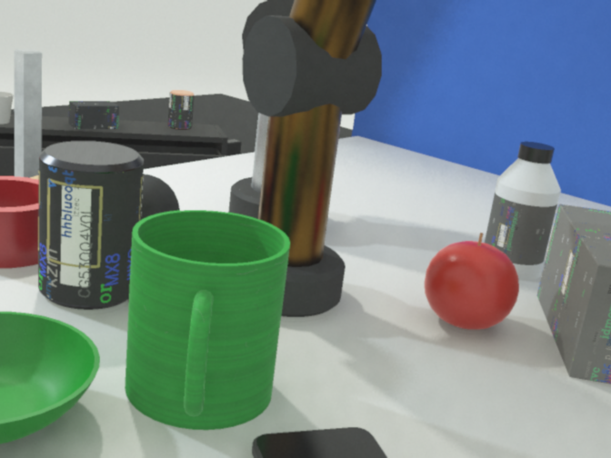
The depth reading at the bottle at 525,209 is 70.8 centimeters.
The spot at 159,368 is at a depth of 43.3 centimeters.
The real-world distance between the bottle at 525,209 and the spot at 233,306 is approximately 37.7 centimeters.
